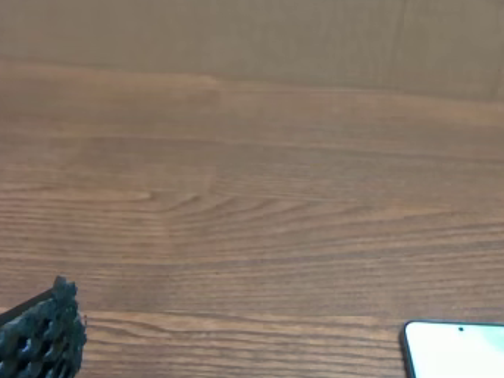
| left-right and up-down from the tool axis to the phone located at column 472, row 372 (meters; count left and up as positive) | [-0.092, -0.162] |
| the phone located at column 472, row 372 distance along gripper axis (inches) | 4.5 |
